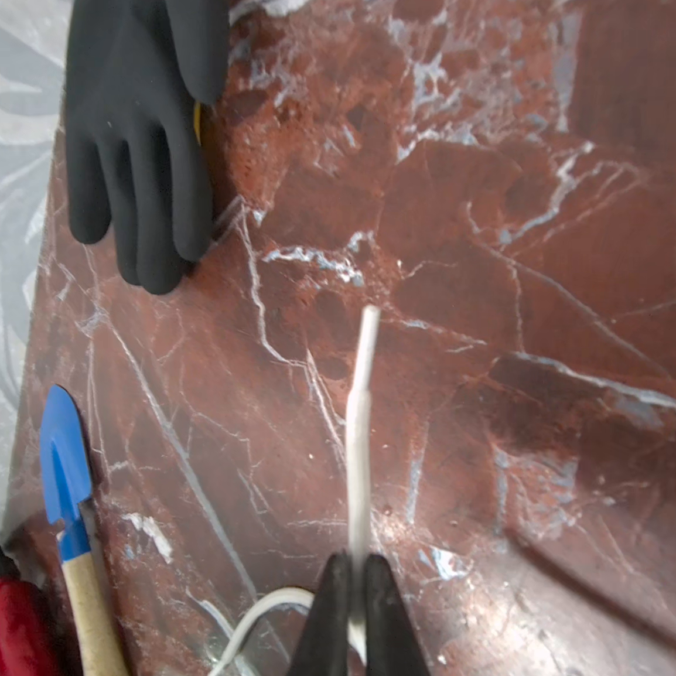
Suppose a robot must pull the black glove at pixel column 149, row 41, not push it, so it lines up with the image centre. Which side of the black glove should the gripper hold, left or right? Answer: Right.
To tow the red bottle at pixel column 9, row 630 farther from the black glove, which way should the robot drag it, right or left? Answer: Left.
If a level laser beam moves upward across the image from its bottom, which of the black glove or the red bottle at pixel column 9, row 630 does it cross first? Answer: The red bottle.
Relative to the black glove, does the red bottle at pixel column 9, row 630 belong to the background or the foreground of the shot? Answer: The background.
To spot the red bottle at pixel column 9, row 630 near the beginning of an edge-to-edge sweep of the photo, should the sweep begin at the right or left edge? Answer: Left.
If the camera faces along -z, as in OpenGL, which would have the smaller z coordinate, the red bottle at pixel column 9, row 630 or the black glove? Answer: The red bottle.
